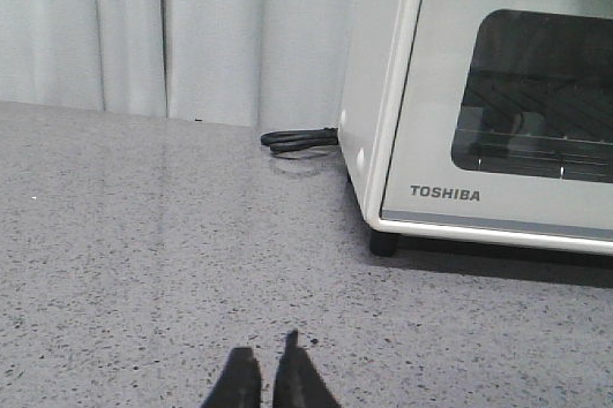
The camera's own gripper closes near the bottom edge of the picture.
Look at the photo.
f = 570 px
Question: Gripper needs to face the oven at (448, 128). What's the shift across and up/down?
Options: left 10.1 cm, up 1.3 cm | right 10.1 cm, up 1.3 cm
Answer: right 10.1 cm, up 1.3 cm

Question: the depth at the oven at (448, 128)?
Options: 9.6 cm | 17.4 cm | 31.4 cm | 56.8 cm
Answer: 31.4 cm

